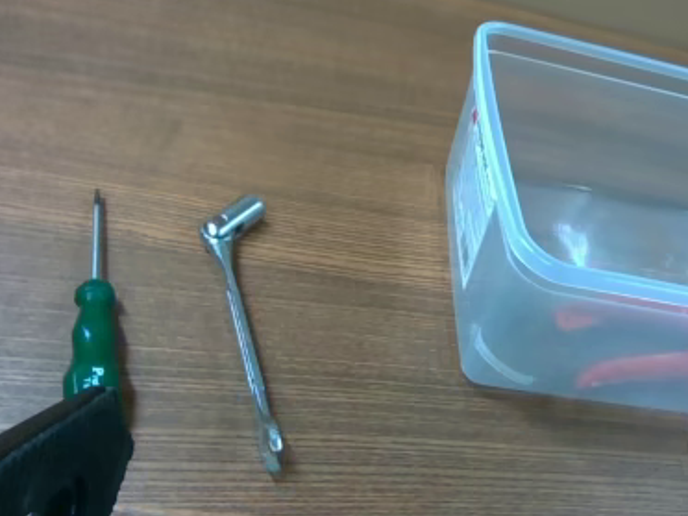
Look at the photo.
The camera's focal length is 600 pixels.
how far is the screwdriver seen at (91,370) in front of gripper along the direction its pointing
10.0 centimetres.

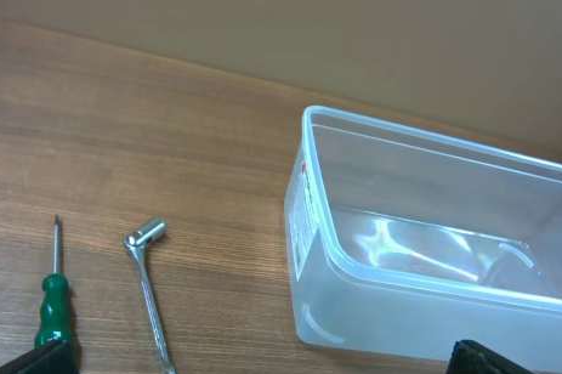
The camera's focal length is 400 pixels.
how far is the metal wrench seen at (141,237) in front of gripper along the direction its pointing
19.1 centimetres.

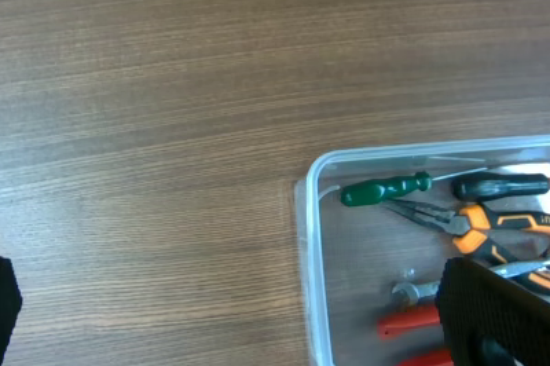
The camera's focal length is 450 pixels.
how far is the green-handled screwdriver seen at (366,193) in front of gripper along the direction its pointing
21.1 centimetres.

